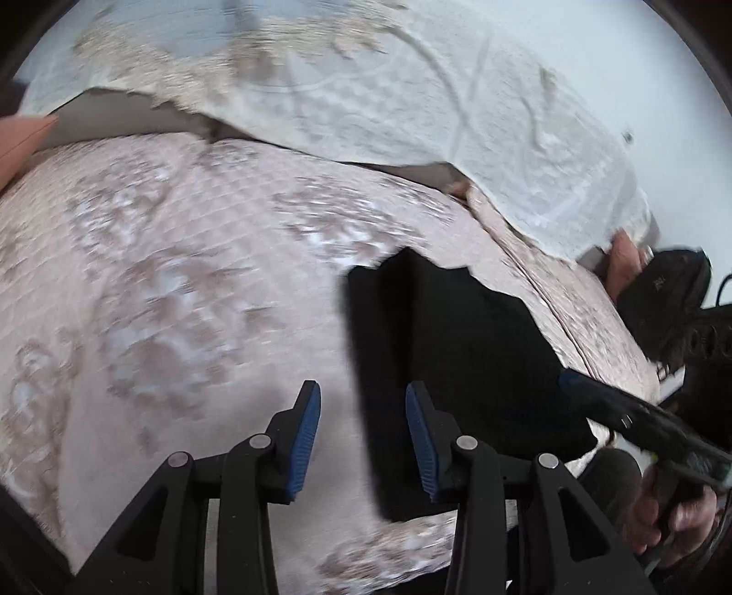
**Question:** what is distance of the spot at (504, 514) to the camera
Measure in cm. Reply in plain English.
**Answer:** The camera is separated from the spot at (504, 514) by 4.7 cm.

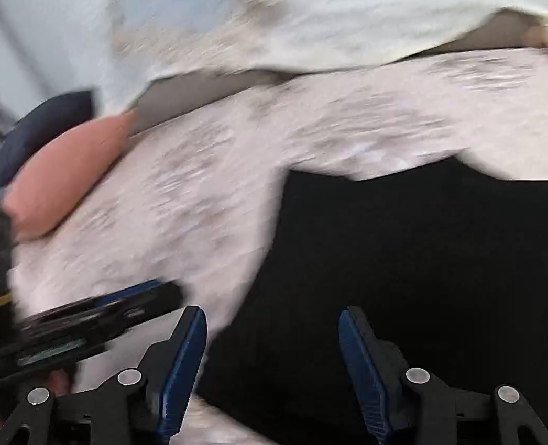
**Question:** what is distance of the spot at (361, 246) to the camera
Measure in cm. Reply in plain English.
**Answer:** The camera is separated from the spot at (361, 246) by 22.9 cm.

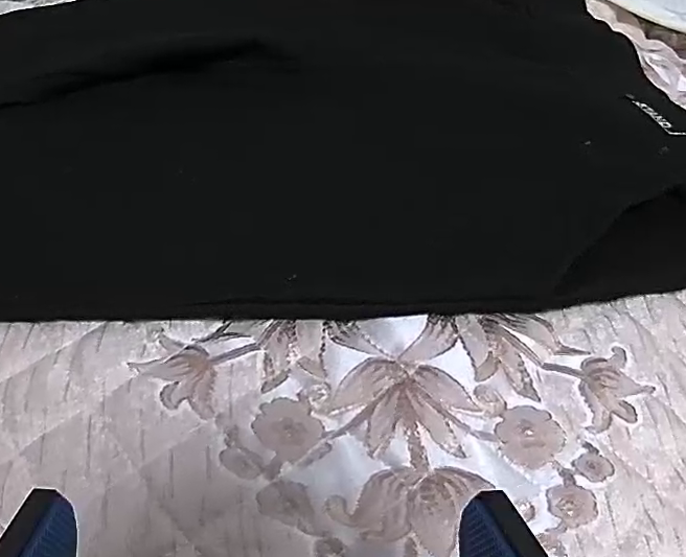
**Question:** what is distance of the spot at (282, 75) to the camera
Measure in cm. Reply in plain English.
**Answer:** The camera is separated from the spot at (282, 75) by 33.8 cm.

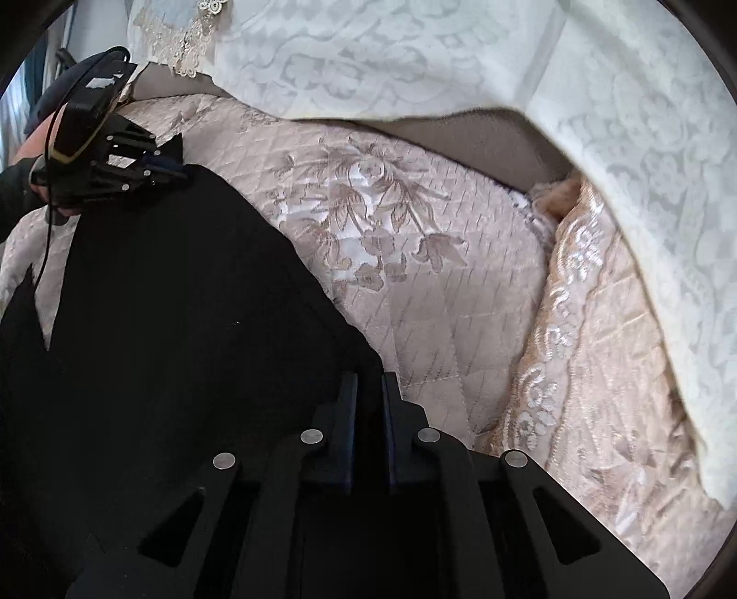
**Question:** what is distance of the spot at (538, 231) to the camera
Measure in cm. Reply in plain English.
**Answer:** The camera is separated from the spot at (538, 231) by 17.4 cm.

